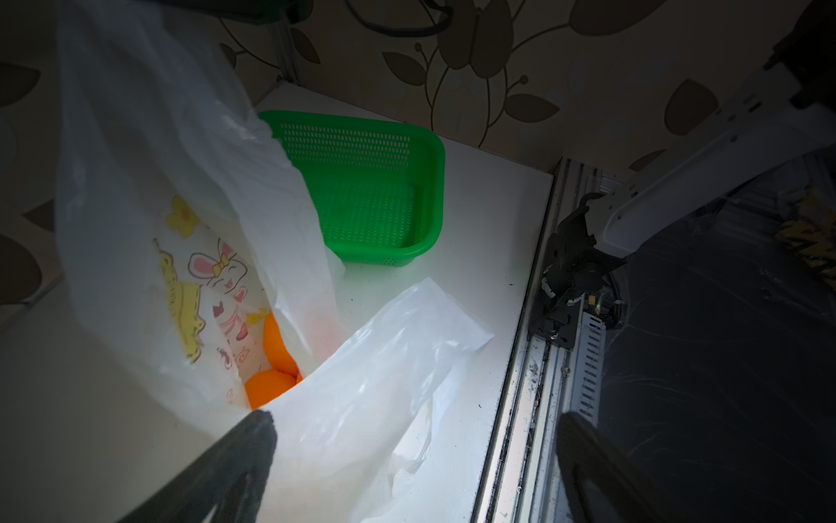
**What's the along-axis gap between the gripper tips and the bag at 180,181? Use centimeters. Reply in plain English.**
The along-axis distance from the fingertips to the bag at 180,181 works out to 13.0 centimetres.

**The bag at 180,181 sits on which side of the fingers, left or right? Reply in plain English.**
Horizontally, the bag at 180,181 is offset from the gripper to the left.

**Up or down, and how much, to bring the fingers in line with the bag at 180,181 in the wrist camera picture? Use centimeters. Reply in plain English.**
In gripper coordinates, the vertical delta from the gripper's pointing axis to the bag at 180,181 is 4.6 centimetres up.

